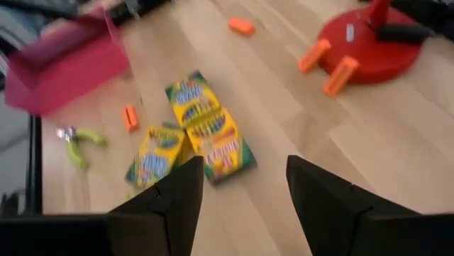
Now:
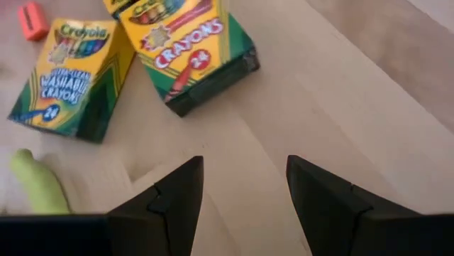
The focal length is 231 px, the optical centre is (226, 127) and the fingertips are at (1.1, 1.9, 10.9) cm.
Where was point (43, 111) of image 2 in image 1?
[142, 177]
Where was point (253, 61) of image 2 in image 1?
[253, 163]
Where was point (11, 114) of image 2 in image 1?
[126, 177]
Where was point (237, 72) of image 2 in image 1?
[245, 168]
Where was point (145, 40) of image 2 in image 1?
[200, 147]
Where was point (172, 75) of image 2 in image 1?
[213, 168]
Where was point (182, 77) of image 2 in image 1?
[218, 170]
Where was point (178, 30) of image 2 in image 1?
[217, 144]
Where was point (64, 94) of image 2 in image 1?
[154, 169]
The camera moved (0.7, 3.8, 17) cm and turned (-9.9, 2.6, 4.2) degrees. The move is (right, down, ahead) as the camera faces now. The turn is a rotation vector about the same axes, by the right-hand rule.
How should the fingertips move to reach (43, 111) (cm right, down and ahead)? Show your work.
In image 1: (142, 177)
Lens distortion: small
Corrected for the turn = (142, 177) rotated by (9.9, -2.6, -4.2) degrees = (135, 143)
Shift in x = 135 - 43 = 92 px
Pixels from centre = 135 - 226 = -91 px
Depth = (focal length × move right - pixels from centre × move ahead) / shift = (231 × 0.7 - (-91) × 17) / 92 = (161.7 - (-1547)) / 92 = 1708.7 / 92 = 18.6 cm
Right of the camera ≈ -14.9 cm
Down from the camera ≈ -1.3 cm
Offset = (right, down, depth) - fingertips = (-14.9, -1.3, 18.6) - (1.1, 1.9, 10.9) = (-16.0, -3.2, 7.7) cm
Would the fingertips close on that exact spot? no
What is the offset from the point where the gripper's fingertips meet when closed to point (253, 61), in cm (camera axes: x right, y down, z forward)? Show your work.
In image 1: (253, 163)
Lens distortion: small
Corrected for the turn = (253, 163) rotated by (9.9, -2.6, -4.2) degrees = (243, 121)
Shift in y = 121 - 61 = 60 px
Pixels from centre = 121 - 127 = -6 px
Depth = (focal length × move down - pixels from centre × move ahead) / shift = (231 × 3.8 - (-6) × 17) / 60 = (877.8 - (-102)) / 60 = 979.8 / 60 = 16.3 cm
Right of the camera = (x - centre x) × depth / focal length = (253 - 226) × 16.3 / 231 = 1.9 cm
Down from the camera = (y - centre y) × depth / focal length = (61 - 127) × 16.3 / 231 = -4.7 cm
Offset = (right, down, depth) - fingertips = (1.9, -4.7, 16.3) - (1.1, 1.9, 10.9) = (0.8, -6.6, 5.4) cm
Would the fingertips close on that exact spot? no
